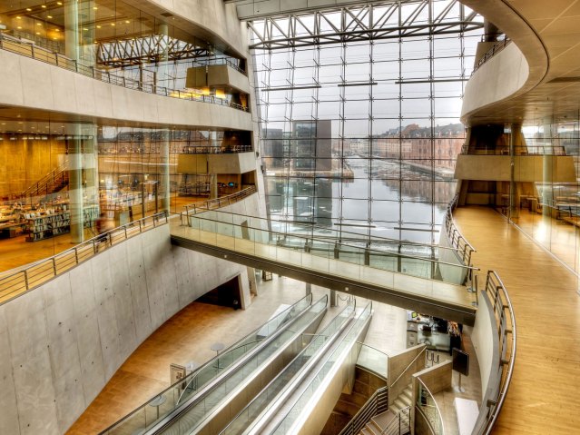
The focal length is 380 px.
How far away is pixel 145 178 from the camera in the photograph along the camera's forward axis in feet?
52.2

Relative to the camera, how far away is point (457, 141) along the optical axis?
20488mm

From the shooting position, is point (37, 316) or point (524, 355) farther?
point (37, 316)

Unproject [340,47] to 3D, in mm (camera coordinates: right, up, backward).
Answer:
(2918, 9738, -21996)

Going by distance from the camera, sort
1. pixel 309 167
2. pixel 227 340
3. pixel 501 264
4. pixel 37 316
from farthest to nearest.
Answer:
1. pixel 309 167
2. pixel 227 340
3. pixel 501 264
4. pixel 37 316

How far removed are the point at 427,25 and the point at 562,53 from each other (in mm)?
15869

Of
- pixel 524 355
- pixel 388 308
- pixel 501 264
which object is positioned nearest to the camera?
pixel 524 355

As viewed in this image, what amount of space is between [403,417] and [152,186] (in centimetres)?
1279

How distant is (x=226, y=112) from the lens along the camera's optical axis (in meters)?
19.2

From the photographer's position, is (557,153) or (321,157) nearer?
(557,153)

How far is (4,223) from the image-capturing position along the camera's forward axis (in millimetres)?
10275

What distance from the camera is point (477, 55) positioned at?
708 inches

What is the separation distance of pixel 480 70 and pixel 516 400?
36.8ft

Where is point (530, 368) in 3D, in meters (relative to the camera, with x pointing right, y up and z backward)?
(3.44, -2.15, -5.47)

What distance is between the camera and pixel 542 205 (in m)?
14.0

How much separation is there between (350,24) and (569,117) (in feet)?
41.0

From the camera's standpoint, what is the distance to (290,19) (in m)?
21.8

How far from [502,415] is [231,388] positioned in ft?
22.9

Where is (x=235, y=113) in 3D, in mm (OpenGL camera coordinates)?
(-2867, 5500, -20206)

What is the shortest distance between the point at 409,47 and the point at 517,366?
19.3m

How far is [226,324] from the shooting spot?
17207 mm

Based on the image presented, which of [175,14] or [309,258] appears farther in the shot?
[175,14]

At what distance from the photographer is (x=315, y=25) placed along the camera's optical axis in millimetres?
21529
